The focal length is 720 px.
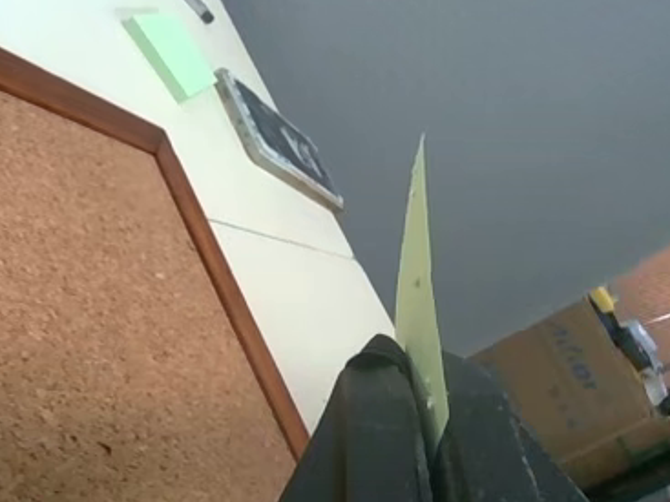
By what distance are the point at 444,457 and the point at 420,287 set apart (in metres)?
0.029

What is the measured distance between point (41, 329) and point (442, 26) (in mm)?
612

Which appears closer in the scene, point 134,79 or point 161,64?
point 134,79

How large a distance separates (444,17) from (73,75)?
0.486 m

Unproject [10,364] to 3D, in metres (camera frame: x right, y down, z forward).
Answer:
(-0.077, 0.027, 0.169)

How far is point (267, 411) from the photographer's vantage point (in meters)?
0.275

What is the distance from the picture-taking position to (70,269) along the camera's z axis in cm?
21.3

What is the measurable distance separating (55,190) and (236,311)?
0.306 feet

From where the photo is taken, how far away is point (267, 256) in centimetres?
41.0

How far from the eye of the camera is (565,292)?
0.739m

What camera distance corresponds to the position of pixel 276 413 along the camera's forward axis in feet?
0.922

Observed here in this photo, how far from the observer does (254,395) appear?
0.897 ft

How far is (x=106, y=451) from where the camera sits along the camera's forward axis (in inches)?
7.12

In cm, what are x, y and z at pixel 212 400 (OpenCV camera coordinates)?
(-4.1, 5.1, 24.2)

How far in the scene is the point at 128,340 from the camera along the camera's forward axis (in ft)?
0.717

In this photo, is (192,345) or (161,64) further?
(161,64)

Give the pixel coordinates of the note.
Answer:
(415,254)

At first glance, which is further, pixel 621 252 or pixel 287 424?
pixel 621 252
